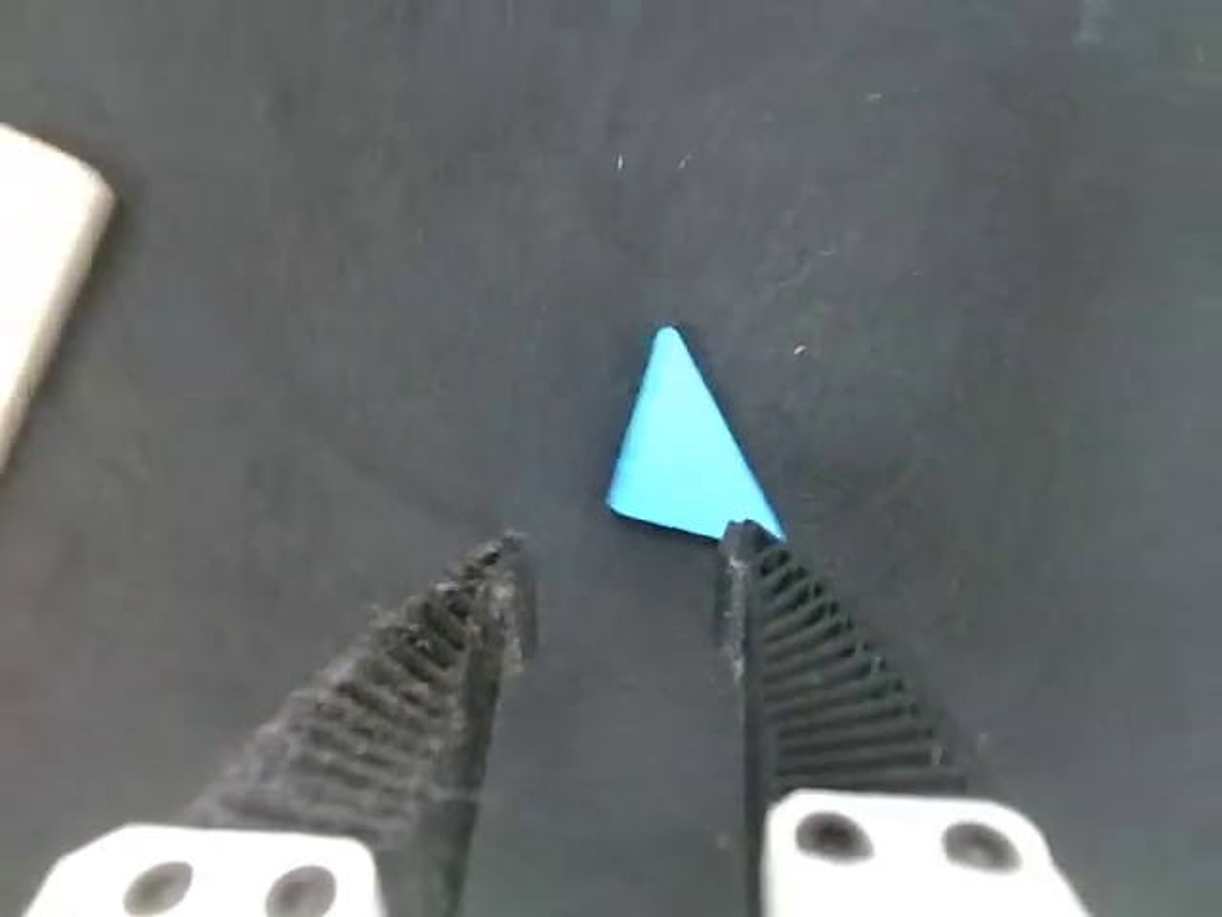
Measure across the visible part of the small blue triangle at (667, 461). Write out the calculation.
Real size ~ 2.5 cm
Edge pixels: (607, 494), (729, 429)
Size in the image = sqrt((729 - 607)**2 + (494 - 429)**2) = 138 px
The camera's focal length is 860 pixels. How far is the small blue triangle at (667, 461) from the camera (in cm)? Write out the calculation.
Depth = focal length * real size / size in the image = 860 * 2.5 / 138 = 15.6 cm
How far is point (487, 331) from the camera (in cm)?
15.4
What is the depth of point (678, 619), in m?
0.17
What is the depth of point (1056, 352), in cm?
18.1
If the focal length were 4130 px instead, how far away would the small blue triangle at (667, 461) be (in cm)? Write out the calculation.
Depth = focal length * real size / size in the image = 4130 * 2.5 / 138 = 74.8 cm
